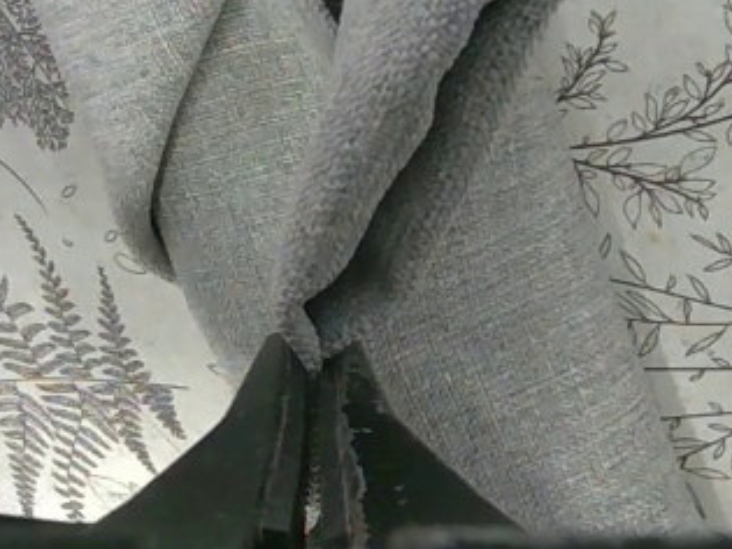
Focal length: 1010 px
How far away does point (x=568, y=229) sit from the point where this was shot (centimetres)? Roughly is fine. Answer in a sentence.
The range from the camera to point (x=568, y=229) is 18 cm.
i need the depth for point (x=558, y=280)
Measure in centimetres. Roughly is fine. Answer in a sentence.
Along the camera's viewing axis, point (x=558, y=280) is 18 cm out.
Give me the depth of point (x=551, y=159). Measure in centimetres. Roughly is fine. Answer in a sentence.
The range from the camera to point (x=551, y=159) is 18 cm.
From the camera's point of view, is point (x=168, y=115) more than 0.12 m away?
Yes.
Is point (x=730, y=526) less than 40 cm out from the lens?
Yes.
